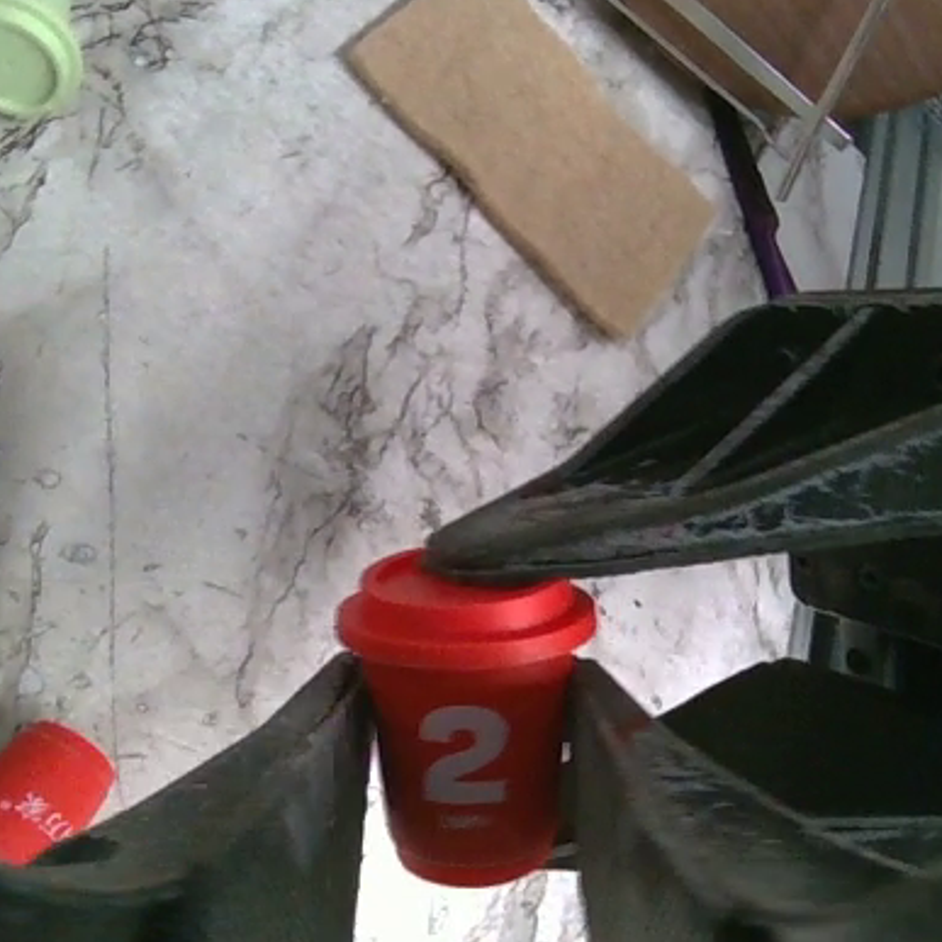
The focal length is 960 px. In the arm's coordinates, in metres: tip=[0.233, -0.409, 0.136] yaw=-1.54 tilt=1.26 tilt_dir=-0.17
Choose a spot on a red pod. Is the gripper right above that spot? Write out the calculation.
Red pod: at (466, 665)
Where the gripper would land: (439, 675)
Offset right in the picture ≈ -0.010 m, ignoring height (the point only appears right of the landing spot because of the viewpoint)
Offset up in the picture ≈ -0.005 m
Picture right, in the arm's axes = (cos(yaw), sin(yaw)) = (cos(-1.54), sin(-1.54)) = (0.031, -1.000)
Picture up, in the arm's axes = (-sin(yaw), cos(yaw)) = (1.000, 0.031)
Move = offset right × picture right + offset up × picture up = -0.010 × (0.031, -1.000) + (-0.005) × (1.000, 0.031) = (-0.005, 0.010) m
New position = tip + move = (0.233, -0.409) + (-0.005, 0.010) = (0.228, -0.399) m
Distance to move = √((-0.005)² + 0.010²) = 0.011 m
Lined up (within 0.02 m)? 0.011 < 0.02, so yes
